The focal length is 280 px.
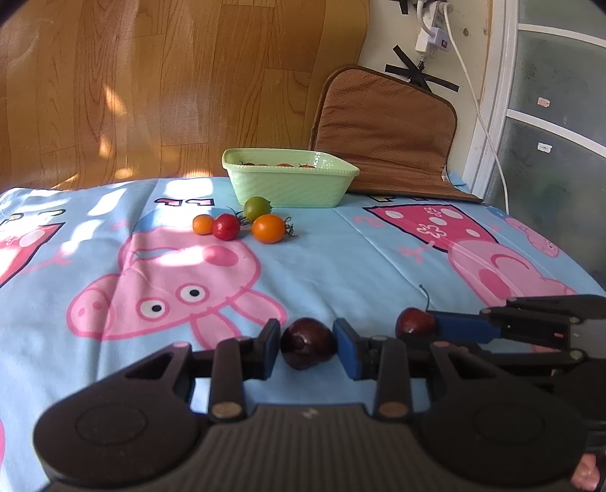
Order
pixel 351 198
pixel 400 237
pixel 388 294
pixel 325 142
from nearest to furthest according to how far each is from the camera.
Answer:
pixel 388 294 < pixel 400 237 < pixel 351 198 < pixel 325 142

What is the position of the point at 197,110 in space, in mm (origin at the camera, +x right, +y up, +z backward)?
(-194, 259, -413)

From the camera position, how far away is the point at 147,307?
168 mm

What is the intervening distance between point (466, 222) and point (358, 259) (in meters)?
0.257

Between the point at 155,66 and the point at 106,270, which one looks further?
the point at 155,66

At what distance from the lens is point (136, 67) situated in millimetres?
322

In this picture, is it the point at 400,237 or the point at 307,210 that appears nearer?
the point at 400,237

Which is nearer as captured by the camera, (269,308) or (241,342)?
(241,342)

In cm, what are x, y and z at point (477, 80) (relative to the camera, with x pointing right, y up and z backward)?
(45.7, 49.0, -55.3)

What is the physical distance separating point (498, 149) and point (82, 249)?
34.46 inches

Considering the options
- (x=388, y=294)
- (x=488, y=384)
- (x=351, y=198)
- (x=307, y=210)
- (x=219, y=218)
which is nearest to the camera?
(x=488, y=384)

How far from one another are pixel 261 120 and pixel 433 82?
41.8cm

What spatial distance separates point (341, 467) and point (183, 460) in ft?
0.097

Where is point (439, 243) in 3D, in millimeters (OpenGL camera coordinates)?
(156, 20, -313)

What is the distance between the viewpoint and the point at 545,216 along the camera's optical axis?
510mm

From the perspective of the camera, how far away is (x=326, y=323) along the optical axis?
0.182 meters

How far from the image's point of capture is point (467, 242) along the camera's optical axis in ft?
1.077

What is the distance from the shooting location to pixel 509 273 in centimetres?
27.5

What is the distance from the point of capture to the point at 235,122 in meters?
0.453

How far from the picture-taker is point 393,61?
18.60 inches

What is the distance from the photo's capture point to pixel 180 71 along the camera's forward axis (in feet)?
1.161

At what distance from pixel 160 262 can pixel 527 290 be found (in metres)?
0.373

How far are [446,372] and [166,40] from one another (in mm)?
539
